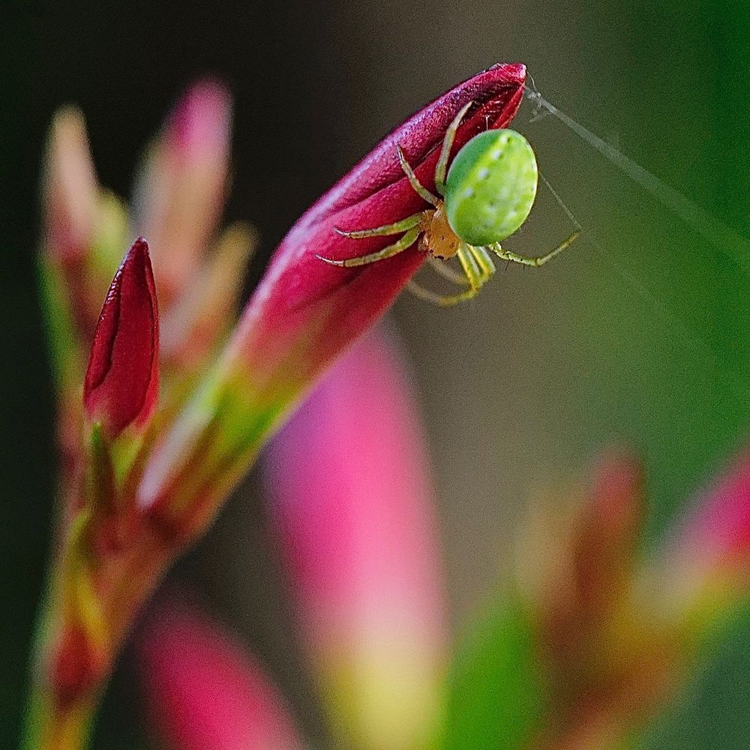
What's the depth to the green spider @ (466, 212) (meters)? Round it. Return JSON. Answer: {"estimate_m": 0.06}
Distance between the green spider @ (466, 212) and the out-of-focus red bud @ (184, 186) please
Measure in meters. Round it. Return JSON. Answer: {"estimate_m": 0.02}
